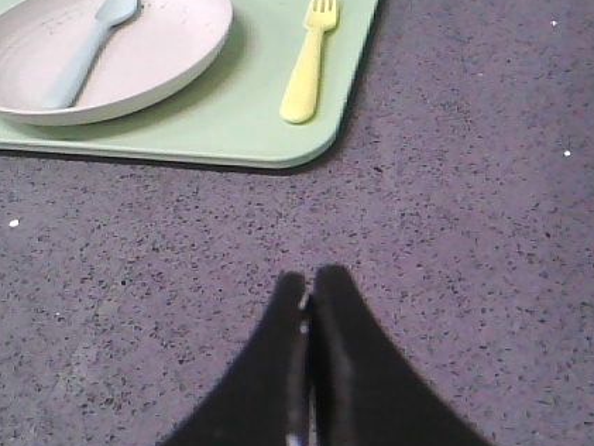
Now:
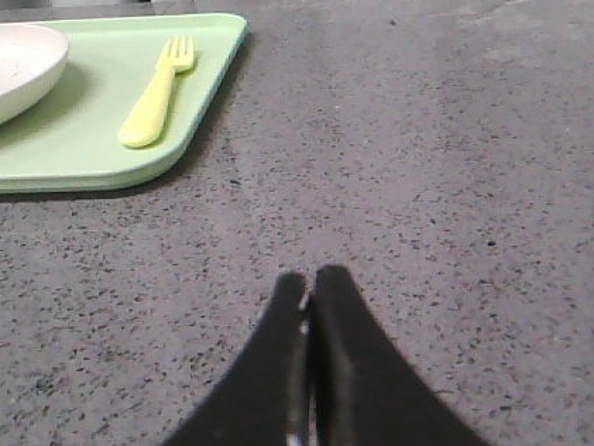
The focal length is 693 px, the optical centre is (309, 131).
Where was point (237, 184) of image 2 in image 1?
[380, 172]
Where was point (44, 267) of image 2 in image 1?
[235, 241]
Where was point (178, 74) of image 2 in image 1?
[325, 33]
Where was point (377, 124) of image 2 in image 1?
[505, 114]
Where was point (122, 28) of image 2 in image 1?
out of view
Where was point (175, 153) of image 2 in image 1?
[331, 138]
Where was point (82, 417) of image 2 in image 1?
hidden
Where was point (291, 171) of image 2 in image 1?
[426, 163]
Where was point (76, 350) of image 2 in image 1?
hidden
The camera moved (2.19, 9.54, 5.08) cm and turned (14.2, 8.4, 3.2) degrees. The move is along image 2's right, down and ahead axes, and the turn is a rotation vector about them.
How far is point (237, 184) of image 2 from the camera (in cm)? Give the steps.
In image 1: (380, 172)
Lens distortion: small
Corrected for the turn = (380, 172) rotated by (-14.2, -8.4, -3.2) degrees = (286, 349)
Parallax in y = 349 - 184 = 165 px
Pixels from centre = 349 - 131 = 218 px
Depth = (focal length * move down - pixels from centre * move ahead) / parallax = (693 * 9.54 - 218 * 5.08) / 165 = (6611.22 - 1107.44) / 165 = 5503.78 / 165 = 33.4 cm
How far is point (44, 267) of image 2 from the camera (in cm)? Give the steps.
In image 1: (235, 241)
Lens distortion: small
Corrected for the turn = (235, 241) rotated by (-14.2, -8.4, -3.2) degrees = (132, 442)
Parallax in y = 442 - 267 = 175 px
Pixels from centre = 442 - 131 = 311 px
Depth = (focal length * move down - pixels from centre * move ahead) / parallax = (693 * 9.54 - 311 * 5.08) / 175 = (6611.22 - 1579.88) / 175 = 5031.34 / 175 = 28.8 cm
